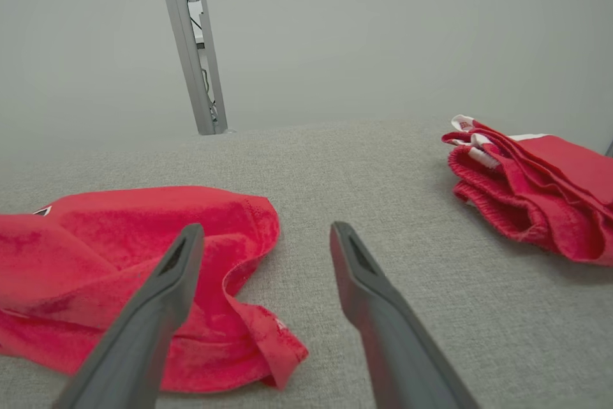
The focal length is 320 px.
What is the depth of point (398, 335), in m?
0.07
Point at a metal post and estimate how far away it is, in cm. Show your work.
Location: (192, 44)
Edges: (176, 44), (212, 36)
Size in pixels = sqrt((212 - 176)**2 + (44 - 36)**2) = 37 px
Real size ~ 6.9 cm
Depth = focal length * real size / size in pixels = 320 * 6.9 / 37 = 59.7 cm
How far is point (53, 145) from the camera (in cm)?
70.2
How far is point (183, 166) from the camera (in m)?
0.33
